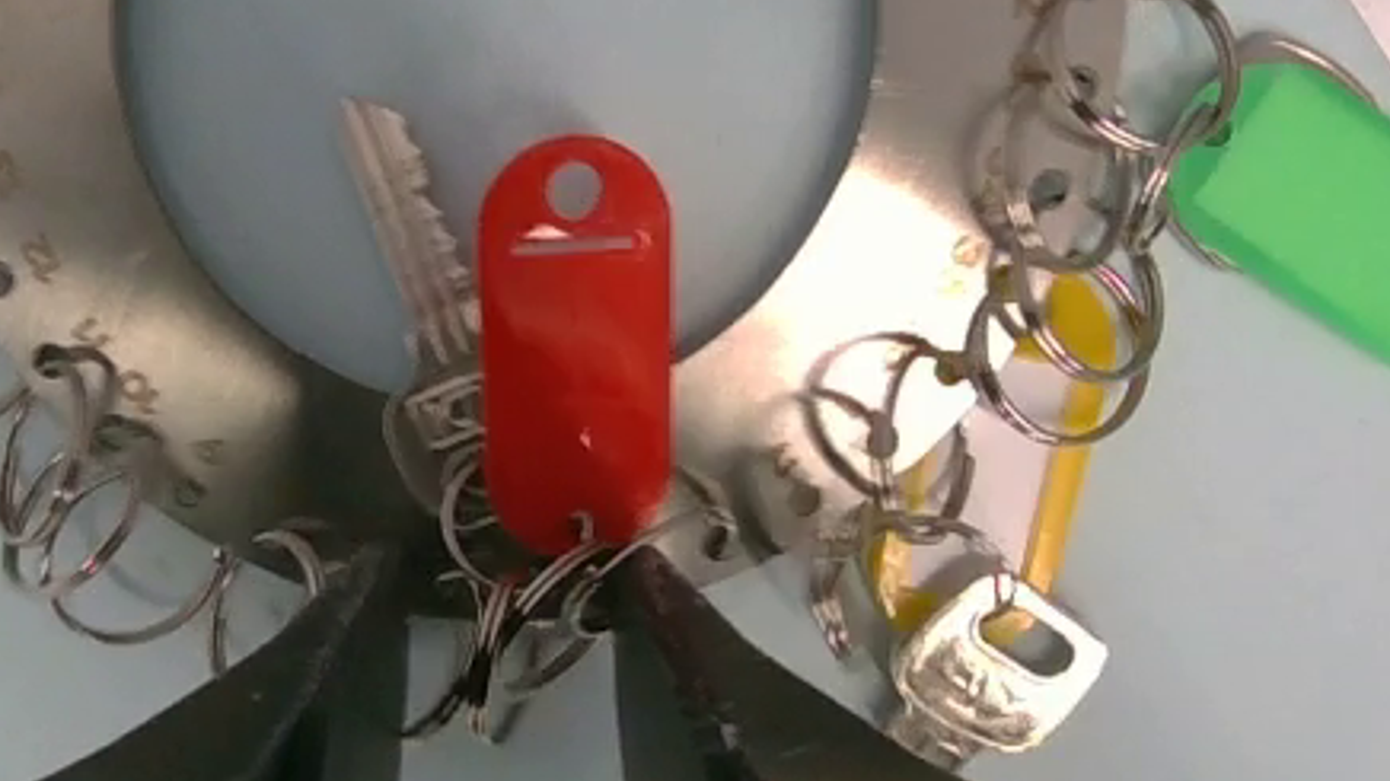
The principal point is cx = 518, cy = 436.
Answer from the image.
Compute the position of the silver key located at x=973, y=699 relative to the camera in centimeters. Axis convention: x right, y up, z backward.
[5.9, -3.4, -16.1]
